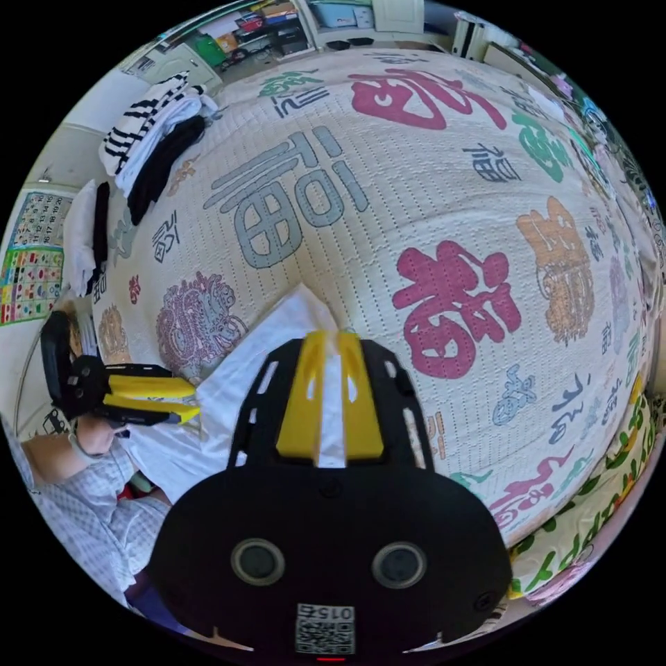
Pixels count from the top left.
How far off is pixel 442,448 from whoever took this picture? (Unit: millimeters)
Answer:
Around 152 mm.
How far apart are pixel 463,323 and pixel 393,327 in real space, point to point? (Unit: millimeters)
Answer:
roughly 58 mm
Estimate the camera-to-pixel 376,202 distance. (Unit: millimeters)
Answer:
Roughly 130 mm from the viewpoint.
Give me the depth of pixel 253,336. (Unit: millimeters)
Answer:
It's about 158 mm away.
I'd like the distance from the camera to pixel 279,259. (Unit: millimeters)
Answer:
The camera is 148 mm from pixel 279,259.
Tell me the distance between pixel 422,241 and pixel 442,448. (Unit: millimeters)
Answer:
Somewhere around 184 mm.
